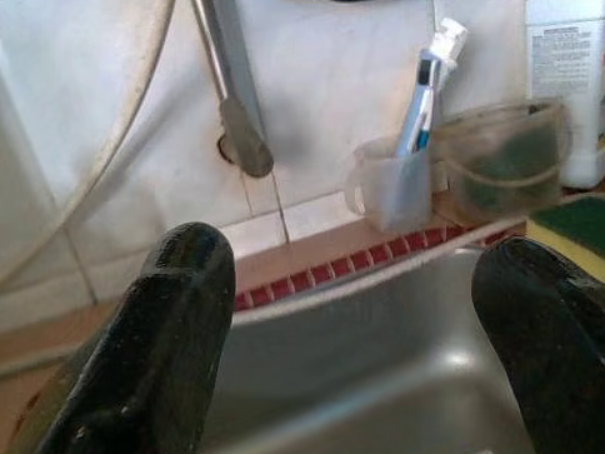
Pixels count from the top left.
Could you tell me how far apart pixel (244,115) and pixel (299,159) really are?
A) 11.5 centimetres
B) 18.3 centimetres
A)

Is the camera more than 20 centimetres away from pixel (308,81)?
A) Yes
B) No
A)

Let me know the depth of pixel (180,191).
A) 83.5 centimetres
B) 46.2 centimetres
B)

